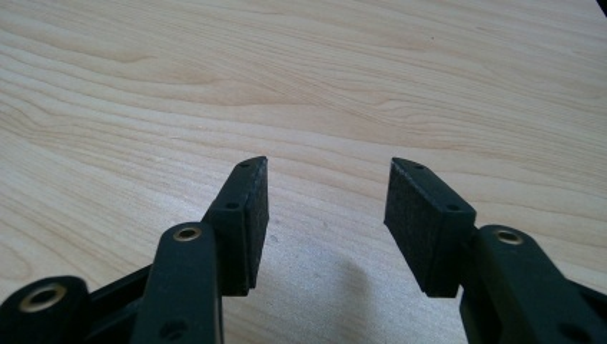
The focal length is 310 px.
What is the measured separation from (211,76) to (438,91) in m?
0.144

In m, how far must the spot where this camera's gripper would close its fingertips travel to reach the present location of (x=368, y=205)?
0.037

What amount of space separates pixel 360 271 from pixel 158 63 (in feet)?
0.555

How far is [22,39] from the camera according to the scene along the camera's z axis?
19.5 cm

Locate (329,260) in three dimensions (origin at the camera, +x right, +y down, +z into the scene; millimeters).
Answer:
(11, 35, 124)

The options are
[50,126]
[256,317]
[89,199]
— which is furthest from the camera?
[50,126]

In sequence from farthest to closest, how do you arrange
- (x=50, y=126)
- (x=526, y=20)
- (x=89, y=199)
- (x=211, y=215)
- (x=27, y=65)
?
(x=526, y=20), (x=27, y=65), (x=50, y=126), (x=89, y=199), (x=211, y=215)

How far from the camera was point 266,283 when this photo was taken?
116 mm

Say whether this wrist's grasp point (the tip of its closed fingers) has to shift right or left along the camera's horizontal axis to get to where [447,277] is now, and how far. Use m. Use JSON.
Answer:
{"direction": "right", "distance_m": 0.026}

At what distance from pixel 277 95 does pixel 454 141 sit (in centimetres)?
10.4

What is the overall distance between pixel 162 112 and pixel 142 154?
30 mm

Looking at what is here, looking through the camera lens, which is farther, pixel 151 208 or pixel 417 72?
pixel 417 72

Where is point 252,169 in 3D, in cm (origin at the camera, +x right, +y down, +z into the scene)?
(-1.5, -0.1, 9.2)

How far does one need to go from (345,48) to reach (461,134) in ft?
0.329

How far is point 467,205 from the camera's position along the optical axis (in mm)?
71

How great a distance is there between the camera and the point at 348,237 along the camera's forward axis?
13.1 cm

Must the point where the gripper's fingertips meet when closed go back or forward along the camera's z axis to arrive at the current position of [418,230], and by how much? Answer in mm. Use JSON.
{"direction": "back", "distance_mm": 33}

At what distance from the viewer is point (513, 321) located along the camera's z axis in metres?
0.050

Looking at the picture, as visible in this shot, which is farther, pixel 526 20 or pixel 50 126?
pixel 526 20

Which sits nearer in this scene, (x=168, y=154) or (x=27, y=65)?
(x=168, y=154)

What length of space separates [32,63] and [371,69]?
206mm

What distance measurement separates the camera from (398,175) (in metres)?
0.092

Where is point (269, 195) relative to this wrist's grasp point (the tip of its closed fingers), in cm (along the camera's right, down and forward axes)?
(-2.4, 0.4, 2.7)

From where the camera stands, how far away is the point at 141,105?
0.168 m

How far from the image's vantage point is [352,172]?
0.152m

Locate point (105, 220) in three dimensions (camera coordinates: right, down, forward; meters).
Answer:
(-0.080, 0.019, 0.125)

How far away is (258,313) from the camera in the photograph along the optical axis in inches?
4.30
